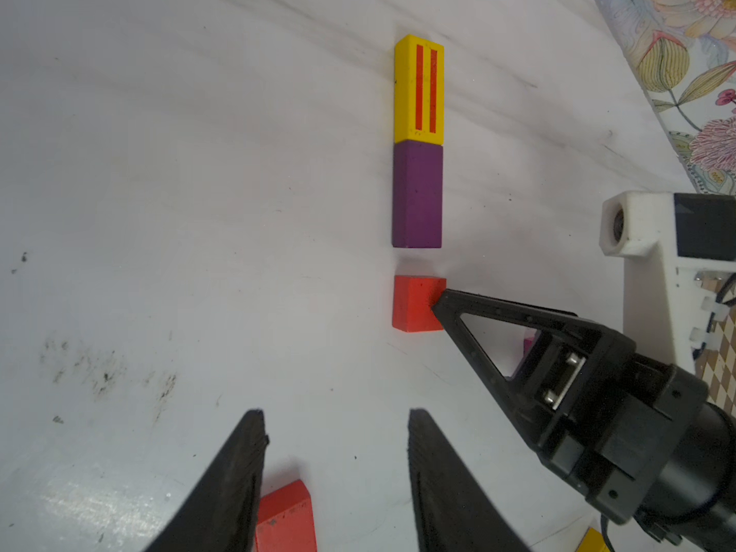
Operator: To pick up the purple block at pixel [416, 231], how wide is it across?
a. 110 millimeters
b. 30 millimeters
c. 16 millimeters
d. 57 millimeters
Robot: b. 30 millimeters
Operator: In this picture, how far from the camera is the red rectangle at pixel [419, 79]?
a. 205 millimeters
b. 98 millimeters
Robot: a. 205 millimeters
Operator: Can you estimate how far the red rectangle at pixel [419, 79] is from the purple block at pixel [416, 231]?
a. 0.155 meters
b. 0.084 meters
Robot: b. 0.084 meters
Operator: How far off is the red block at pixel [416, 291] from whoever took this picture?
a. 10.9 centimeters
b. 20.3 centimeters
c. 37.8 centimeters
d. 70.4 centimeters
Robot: b. 20.3 centimeters
